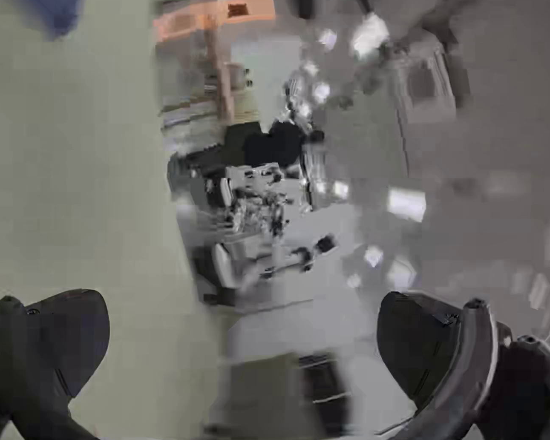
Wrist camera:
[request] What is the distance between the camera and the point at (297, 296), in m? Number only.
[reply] 3.56
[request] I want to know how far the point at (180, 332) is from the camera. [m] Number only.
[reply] 0.75
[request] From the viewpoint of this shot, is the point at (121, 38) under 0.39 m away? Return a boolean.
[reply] false
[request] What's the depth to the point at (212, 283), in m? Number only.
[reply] 2.40
